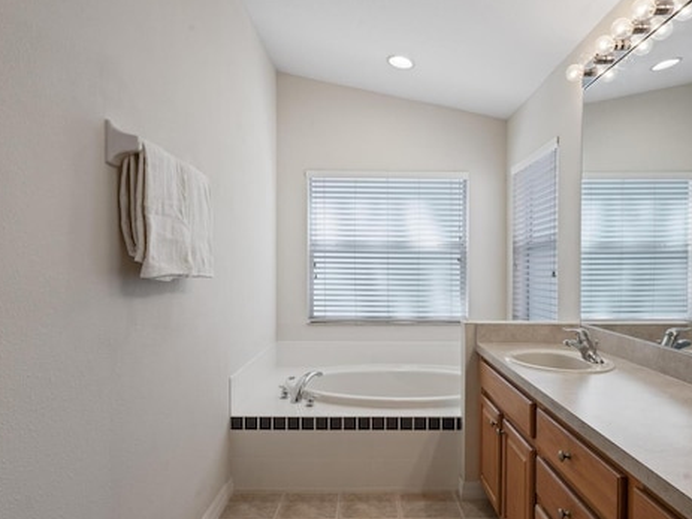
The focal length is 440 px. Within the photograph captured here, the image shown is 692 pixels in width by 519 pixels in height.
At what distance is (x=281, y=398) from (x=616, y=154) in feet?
7.46

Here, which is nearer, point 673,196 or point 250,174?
point 673,196

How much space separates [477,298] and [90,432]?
2844mm

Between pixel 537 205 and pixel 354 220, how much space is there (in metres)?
1.40

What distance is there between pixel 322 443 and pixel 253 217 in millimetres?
1432

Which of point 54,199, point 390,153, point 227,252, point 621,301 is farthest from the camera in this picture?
point 390,153

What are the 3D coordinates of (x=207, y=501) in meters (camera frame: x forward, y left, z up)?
(2.09, 0.64, -1.13)

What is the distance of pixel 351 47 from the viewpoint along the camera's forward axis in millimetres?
2854

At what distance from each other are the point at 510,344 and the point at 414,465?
0.85 meters

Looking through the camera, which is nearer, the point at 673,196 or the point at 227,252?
the point at 673,196

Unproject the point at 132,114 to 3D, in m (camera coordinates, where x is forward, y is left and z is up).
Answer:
(1.47, 0.67, 0.46)

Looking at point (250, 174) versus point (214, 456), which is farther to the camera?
point (250, 174)

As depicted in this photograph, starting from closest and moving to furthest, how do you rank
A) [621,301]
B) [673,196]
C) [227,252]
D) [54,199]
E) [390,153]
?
[54,199] → [673,196] → [621,301] → [227,252] → [390,153]

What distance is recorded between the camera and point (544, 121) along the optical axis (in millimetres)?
2713

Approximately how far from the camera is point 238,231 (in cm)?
257

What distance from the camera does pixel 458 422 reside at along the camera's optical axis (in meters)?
2.34

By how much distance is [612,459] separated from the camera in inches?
39.0

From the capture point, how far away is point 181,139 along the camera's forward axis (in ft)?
6.00

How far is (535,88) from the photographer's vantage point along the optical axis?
2.85m

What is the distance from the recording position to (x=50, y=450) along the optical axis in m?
1.09

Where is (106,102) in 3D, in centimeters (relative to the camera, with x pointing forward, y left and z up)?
(134, 68, 45)

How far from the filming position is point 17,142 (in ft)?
3.30

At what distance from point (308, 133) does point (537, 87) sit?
171 cm
